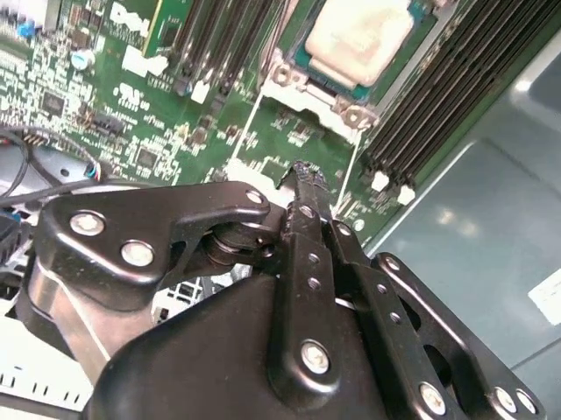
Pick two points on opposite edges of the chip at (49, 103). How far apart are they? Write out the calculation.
Real size ~ 1.2 cm
Endpoints: (42, 101), (64, 107)
Size in the image = sqrt((64 - 42)**2 + (107 - 101)**2) = 23 px
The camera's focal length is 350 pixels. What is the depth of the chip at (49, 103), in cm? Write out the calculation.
Depth = focal length * real size / size in the image = 350 * 1.2 / 23 = 18.3 cm
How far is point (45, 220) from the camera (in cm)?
6.5
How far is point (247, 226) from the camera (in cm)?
11.0
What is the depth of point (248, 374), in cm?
6.0
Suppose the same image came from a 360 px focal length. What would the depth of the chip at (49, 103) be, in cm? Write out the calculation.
Depth = focal length * real size / size in the image = 360 * 1.2 / 23 = 18.8 cm
